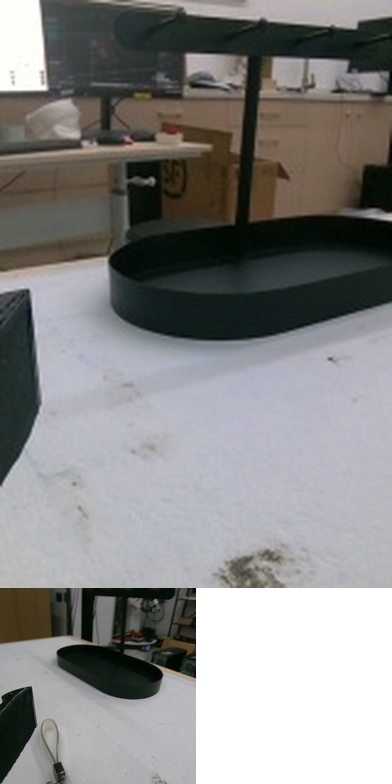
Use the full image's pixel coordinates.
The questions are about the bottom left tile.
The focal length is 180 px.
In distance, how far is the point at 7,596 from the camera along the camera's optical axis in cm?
159.6

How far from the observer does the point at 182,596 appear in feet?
9.657

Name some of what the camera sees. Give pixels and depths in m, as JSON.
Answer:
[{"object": "tray", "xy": [111, 672], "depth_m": 0.442}]

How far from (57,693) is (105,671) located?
0.482 feet

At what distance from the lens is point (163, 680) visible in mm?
429

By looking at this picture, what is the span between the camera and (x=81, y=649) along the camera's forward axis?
0.543 metres

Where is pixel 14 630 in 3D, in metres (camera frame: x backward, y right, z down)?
(-1.719, -0.809, -0.534)

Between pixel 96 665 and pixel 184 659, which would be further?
pixel 184 659

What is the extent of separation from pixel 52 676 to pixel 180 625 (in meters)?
3.224

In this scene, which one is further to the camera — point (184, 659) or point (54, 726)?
point (184, 659)

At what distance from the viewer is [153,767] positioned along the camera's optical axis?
0.674 feet

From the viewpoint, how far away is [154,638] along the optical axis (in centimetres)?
328.5

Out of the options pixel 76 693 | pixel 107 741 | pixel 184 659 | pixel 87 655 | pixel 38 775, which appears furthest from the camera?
pixel 184 659

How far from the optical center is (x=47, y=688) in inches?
14.25

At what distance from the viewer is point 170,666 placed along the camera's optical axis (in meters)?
1.705

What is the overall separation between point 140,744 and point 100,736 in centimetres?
5.4

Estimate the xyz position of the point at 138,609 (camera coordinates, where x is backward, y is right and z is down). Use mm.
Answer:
(-3060, 702, -1325)

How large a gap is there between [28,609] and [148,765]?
1897 millimetres
